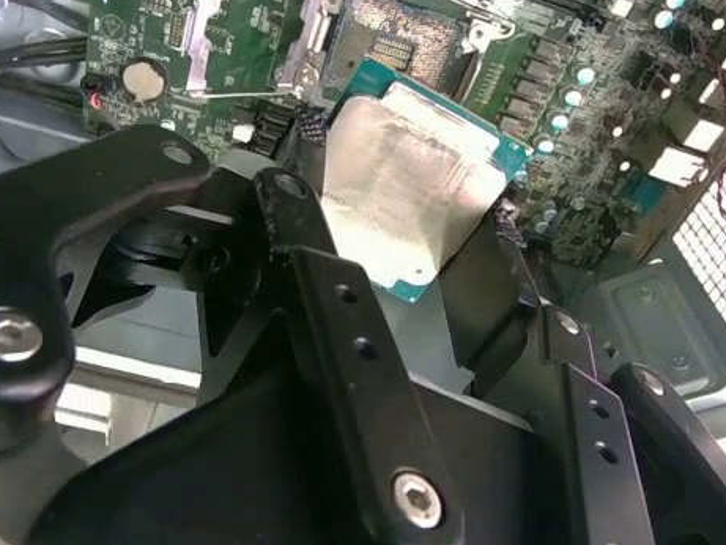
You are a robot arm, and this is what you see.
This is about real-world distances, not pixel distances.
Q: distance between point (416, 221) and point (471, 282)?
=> 0.8 in.
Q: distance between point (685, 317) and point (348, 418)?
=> 10.5 in.
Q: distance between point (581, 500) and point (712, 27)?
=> 10.9 in.
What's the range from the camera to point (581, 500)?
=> 3.0 in.
